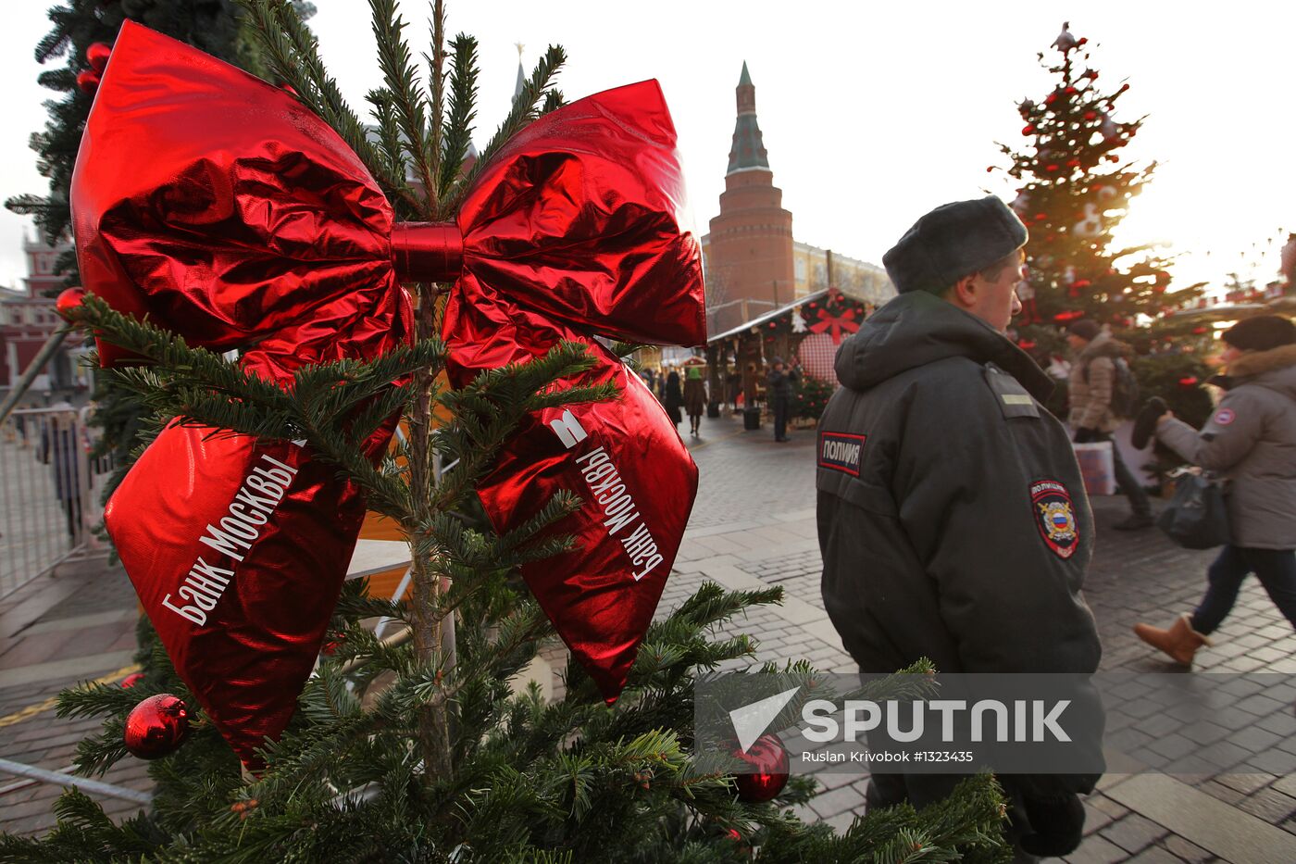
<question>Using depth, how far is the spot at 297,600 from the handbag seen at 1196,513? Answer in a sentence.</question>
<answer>From the spot at 297,600 to the handbag seen at 1196,513 it is 4.12 metres.</answer>
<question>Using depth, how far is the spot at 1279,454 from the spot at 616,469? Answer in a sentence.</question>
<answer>From the spot at 1279,454 to the spot at 616,469 it is 3.81 metres.</answer>
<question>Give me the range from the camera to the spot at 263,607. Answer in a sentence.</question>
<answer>The spot at 263,607 has a depth from the camera of 1.31 metres.</answer>
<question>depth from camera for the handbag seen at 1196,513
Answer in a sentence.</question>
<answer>In this image, the depth of the handbag seen at 1196,513 is roughly 3.95 metres.</answer>
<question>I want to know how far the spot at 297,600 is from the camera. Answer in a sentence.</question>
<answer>From the viewpoint of this photo, the spot at 297,600 is 1.34 metres away.</answer>
